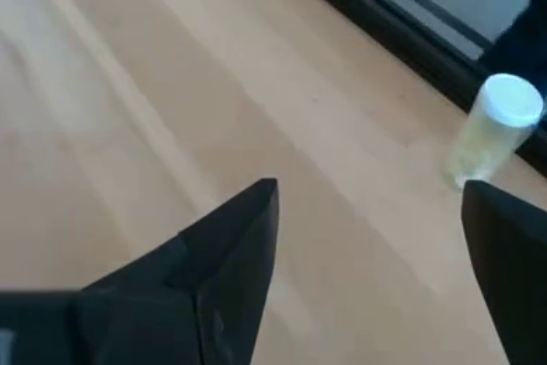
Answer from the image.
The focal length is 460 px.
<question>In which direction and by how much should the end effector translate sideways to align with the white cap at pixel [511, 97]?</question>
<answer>6.9 centimetres right</answer>
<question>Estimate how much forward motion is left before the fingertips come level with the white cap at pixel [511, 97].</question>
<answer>9.6 centimetres</answer>
